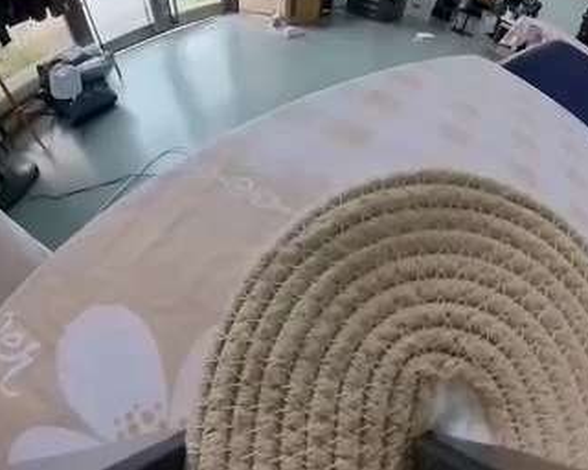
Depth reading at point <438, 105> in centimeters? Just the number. 26.2
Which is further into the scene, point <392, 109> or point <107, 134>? point <107, 134>
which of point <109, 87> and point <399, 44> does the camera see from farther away point <399, 44>
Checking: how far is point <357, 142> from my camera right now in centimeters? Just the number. 22.0
